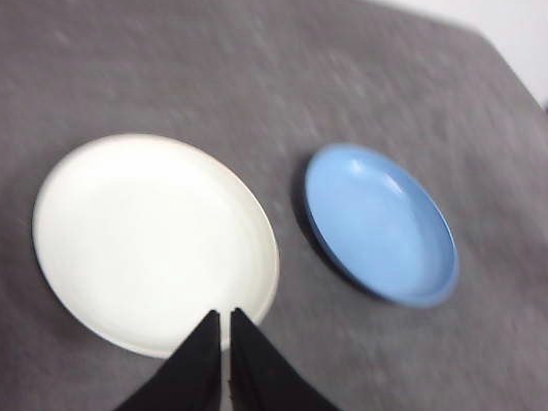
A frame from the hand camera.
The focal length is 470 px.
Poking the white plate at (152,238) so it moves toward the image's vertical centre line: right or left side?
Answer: Left.
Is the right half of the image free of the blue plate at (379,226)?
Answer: No.
